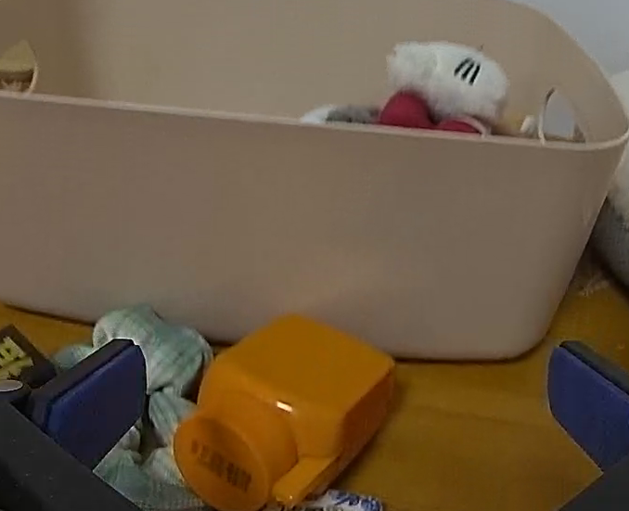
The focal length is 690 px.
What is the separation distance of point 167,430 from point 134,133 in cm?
10.6

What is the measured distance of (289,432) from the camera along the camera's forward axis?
0.700ft

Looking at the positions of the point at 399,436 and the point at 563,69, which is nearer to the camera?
the point at 399,436

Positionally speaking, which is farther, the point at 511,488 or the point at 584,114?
the point at 584,114

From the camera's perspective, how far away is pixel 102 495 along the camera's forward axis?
0.070m

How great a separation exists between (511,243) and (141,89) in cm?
27.9

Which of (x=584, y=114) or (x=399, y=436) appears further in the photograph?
(x=584, y=114)

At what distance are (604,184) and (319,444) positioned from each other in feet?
0.465

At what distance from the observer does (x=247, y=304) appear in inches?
11.00

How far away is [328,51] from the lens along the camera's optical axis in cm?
41.4

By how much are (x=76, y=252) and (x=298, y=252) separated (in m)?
0.091

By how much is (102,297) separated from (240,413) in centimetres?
10.7

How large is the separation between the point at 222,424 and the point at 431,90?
0.498 ft

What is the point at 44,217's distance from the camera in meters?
0.261

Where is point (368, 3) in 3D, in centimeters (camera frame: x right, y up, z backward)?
(3.2, 15.1, -39.6)

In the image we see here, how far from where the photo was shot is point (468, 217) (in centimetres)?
24.5

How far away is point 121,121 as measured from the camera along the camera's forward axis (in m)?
0.225

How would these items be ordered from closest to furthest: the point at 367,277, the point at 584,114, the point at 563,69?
the point at 367,277, the point at 584,114, the point at 563,69

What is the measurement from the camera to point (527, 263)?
10.31 inches

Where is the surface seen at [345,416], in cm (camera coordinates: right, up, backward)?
(1.0, -5.3, -22.2)

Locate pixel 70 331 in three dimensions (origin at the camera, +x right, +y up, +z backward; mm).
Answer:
(-112, -36, -305)

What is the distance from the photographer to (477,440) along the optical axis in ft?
0.901

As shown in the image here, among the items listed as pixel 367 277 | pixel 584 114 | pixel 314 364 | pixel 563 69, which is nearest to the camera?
pixel 314 364
